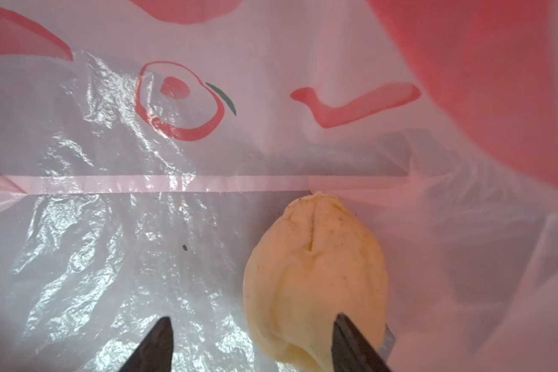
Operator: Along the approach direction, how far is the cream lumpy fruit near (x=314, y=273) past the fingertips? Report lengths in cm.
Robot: 3.2 centimeters
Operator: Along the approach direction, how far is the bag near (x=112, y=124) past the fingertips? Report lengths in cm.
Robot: 11.0 centimeters
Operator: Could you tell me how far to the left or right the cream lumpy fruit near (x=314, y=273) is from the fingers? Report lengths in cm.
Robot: 3.0 centimeters right
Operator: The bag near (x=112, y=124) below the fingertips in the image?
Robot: no
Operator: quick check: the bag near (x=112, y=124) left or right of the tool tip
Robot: left
